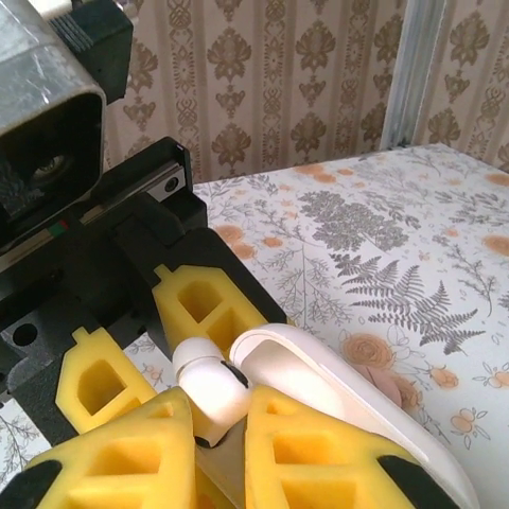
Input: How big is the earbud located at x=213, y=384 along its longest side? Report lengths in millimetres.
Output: Approximately 21 millimetres.
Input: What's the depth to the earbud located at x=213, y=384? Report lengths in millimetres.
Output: That's 86 millimetres.
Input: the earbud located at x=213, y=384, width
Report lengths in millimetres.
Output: I'd put it at 13 millimetres.
